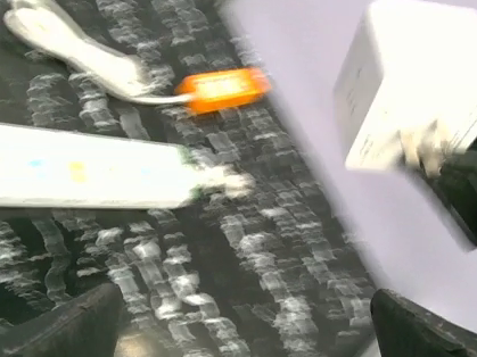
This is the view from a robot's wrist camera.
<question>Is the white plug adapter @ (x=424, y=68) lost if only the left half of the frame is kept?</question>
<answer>yes</answer>
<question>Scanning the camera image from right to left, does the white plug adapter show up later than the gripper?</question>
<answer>no</answer>
